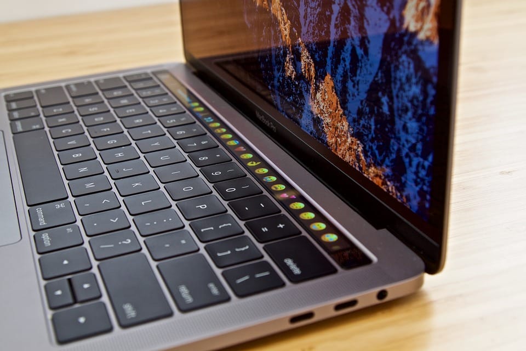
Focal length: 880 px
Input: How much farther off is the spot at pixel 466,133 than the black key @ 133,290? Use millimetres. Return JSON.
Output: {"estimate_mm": 134}
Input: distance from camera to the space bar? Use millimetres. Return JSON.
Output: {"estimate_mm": 415}
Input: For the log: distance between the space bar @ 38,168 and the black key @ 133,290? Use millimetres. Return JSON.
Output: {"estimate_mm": 126}
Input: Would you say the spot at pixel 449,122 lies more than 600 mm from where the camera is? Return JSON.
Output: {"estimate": false}
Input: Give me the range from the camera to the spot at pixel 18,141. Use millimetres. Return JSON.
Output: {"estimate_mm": 454}
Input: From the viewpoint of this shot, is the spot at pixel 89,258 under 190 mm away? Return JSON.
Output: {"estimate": false}
